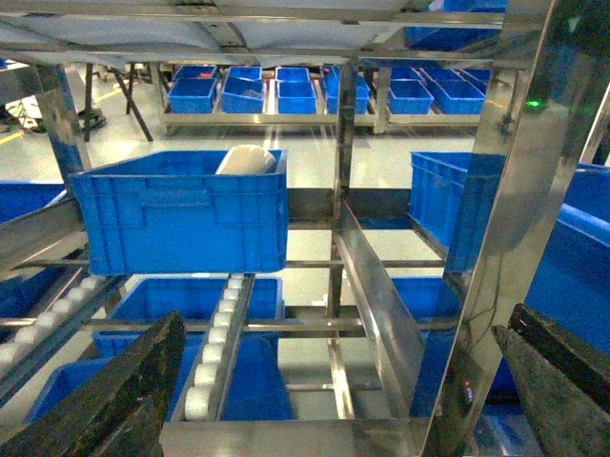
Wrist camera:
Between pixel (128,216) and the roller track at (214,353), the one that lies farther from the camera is pixel (128,216).
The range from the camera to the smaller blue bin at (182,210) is 59 cm.
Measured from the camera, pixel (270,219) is 59 cm away.
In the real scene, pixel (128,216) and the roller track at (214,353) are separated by 28 cm, point to point.
